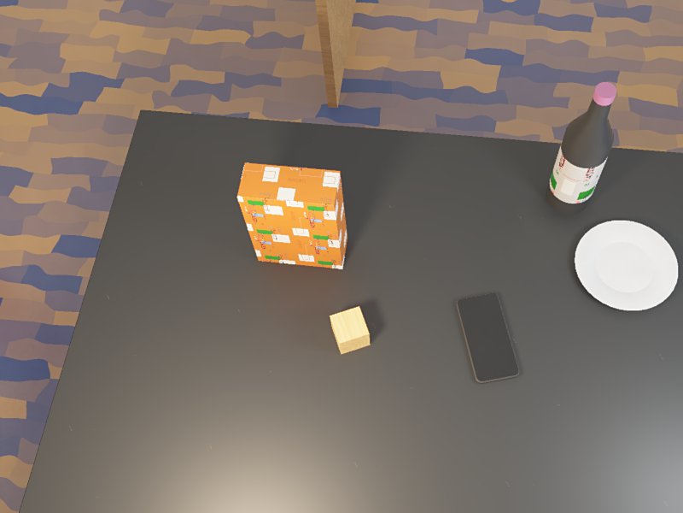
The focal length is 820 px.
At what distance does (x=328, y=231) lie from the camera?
4.288 ft

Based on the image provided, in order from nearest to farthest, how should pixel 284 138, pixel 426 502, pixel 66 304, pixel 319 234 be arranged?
pixel 426 502, pixel 319 234, pixel 284 138, pixel 66 304

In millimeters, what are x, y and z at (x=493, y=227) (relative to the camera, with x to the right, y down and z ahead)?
(267, -50, 1445)

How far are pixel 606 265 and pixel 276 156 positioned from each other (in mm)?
627

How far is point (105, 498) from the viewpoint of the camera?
4.177 ft

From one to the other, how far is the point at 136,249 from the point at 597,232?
0.812 metres

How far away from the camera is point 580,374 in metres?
1.316

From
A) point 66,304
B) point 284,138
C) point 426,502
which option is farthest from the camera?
point 66,304

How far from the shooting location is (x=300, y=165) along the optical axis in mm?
1528

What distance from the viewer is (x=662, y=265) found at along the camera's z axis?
138.2 centimetres

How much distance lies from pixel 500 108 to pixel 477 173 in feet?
3.810

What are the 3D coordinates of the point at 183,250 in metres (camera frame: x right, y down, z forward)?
(-0.282, -0.010, 1.461)

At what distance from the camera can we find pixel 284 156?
1539mm

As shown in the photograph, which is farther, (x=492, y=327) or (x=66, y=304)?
(x=66, y=304)

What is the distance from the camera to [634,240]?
4.626 ft

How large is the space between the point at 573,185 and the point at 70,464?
93.3cm

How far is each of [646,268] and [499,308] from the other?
0.263 metres

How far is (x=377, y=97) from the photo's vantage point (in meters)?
2.633

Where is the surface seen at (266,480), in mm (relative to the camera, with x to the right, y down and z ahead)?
(-116, 346, 1271)

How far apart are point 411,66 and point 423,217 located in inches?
52.80

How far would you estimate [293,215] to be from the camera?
50.20 inches

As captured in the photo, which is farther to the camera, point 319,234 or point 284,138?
point 284,138
